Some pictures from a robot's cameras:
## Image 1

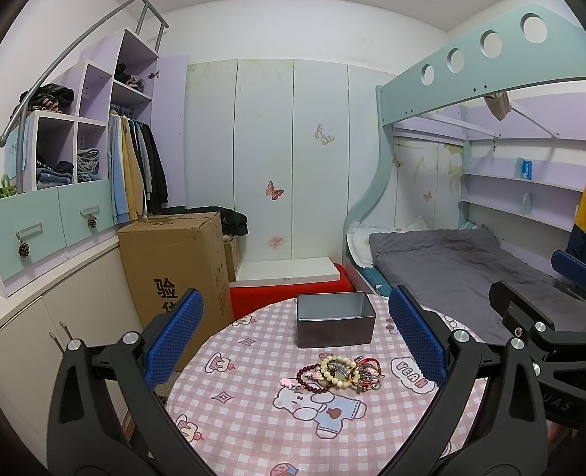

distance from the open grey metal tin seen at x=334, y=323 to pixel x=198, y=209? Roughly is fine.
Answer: Going straight from the open grey metal tin seen at x=334, y=323 to pixel x=198, y=209 covers 1249 mm.
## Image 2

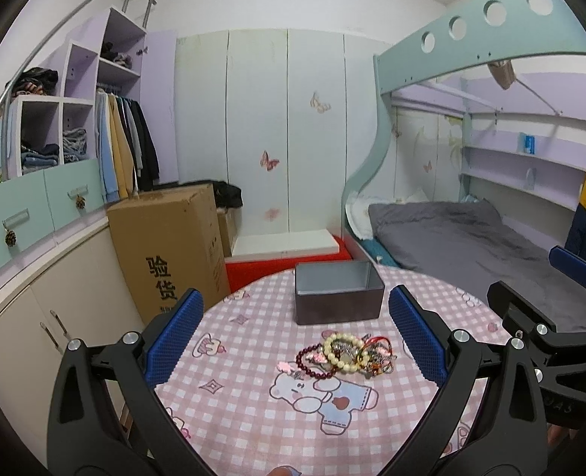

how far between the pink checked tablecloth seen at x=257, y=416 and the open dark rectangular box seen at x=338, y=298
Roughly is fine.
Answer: The vector from the pink checked tablecloth seen at x=257, y=416 to the open dark rectangular box seen at x=338, y=298 has a length of 207 mm.
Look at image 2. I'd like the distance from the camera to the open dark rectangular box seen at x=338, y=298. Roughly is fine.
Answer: The camera depth at the open dark rectangular box seen at x=338, y=298 is 340 mm.
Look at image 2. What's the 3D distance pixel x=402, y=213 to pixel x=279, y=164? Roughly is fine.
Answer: The segment joining pixel x=402, y=213 and pixel x=279, y=164 has a length of 828 mm.
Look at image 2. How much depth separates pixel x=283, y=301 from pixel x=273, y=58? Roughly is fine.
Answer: Measured from the camera, pixel x=273, y=58 sits behind pixel x=283, y=301 by 731 mm.
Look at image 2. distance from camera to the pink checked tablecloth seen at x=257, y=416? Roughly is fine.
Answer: From the lens, the pink checked tablecloth seen at x=257, y=416 is about 210 mm away.
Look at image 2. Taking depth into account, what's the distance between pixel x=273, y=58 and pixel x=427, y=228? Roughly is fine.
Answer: The distance separating pixel x=273, y=58 and pixel x=427, y=228 is roughly 1408 mm.
